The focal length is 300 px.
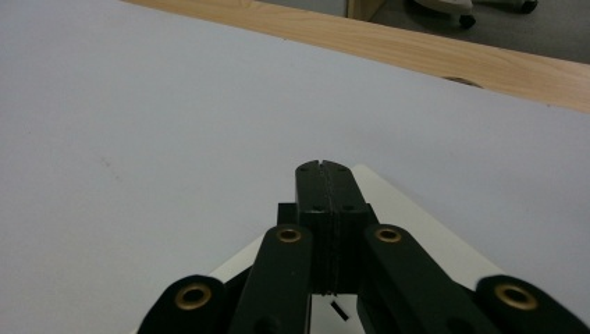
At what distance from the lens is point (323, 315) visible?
0.290 feet

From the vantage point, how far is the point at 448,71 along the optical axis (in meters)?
0.26

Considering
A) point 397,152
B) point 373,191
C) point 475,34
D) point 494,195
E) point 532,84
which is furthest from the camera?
point 475,34

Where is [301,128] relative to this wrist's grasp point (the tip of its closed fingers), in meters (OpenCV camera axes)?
(-0.004, -0.031, 0.084)

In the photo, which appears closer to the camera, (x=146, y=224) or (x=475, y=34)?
(x=146, y=224)

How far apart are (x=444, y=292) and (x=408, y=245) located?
14 millimetres

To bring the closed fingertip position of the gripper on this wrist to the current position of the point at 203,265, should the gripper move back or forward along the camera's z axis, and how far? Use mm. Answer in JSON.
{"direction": "forward", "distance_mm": 30}

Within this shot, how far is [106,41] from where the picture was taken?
292mm

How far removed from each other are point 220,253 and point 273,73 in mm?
149

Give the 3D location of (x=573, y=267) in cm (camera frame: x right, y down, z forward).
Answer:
(12.2, 4.4, 13.1)

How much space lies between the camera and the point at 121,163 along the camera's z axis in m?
0.19

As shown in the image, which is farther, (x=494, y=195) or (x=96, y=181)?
(x=96, y=181)

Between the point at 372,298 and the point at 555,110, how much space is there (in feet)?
0.67

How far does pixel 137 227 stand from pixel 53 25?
303 mm

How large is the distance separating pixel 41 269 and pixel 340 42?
0.28 m

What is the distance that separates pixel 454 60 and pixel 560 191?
15.5cm

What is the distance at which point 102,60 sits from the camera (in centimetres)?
27.0

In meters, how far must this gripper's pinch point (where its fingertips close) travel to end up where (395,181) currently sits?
0.07

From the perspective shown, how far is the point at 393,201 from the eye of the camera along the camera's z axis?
0.425ft

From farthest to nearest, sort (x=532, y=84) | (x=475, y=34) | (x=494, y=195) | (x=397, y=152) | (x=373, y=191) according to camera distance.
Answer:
(x=475, y=34)
(x=532, y=84)
(x=397, y=152)
(x=494, y=195)
(x=373, y=191)

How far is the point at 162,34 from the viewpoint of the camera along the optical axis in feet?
0.96

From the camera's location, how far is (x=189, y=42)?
0.911 ft

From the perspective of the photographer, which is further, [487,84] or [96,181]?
[487,84]

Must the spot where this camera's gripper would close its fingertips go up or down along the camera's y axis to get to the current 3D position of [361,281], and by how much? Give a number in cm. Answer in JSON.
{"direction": "down", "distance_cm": 2.3}

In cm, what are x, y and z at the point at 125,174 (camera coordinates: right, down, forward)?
(-10.2, 0.5, 18.2)

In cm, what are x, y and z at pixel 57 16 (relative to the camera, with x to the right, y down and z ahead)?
(-26.6, -16.9, 33.8)

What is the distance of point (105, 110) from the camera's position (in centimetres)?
22.4
